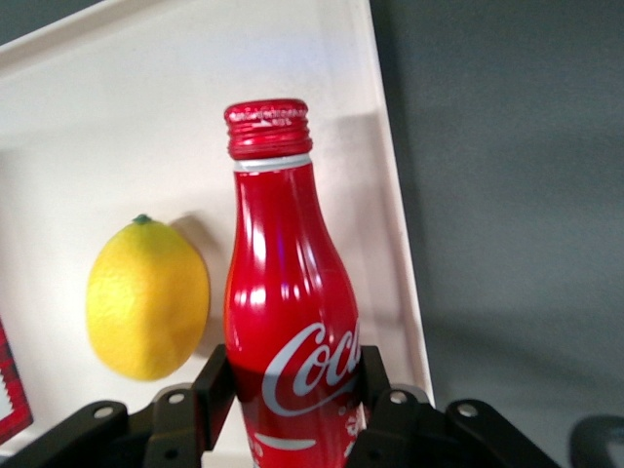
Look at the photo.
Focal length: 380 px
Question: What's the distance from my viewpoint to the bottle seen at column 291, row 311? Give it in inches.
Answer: 5 inches

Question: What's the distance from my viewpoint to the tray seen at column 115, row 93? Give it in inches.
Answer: 8 inches

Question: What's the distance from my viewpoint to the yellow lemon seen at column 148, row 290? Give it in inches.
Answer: 7 inches

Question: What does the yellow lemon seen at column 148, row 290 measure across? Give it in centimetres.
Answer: 6 centimetres

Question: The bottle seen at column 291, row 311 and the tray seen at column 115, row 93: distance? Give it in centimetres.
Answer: 17 centimetres

